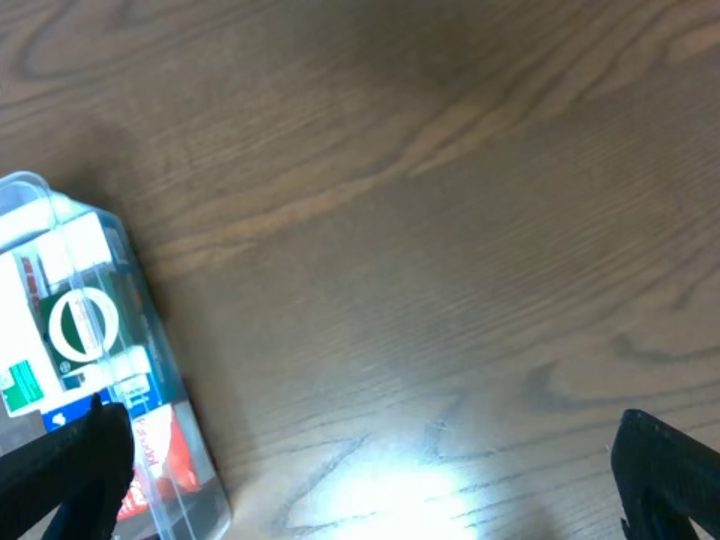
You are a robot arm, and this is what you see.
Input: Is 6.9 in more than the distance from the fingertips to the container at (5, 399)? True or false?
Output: false
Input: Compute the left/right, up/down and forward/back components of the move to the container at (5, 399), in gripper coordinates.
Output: left 11.4 in, down 7.1 in, forward 8.9 in
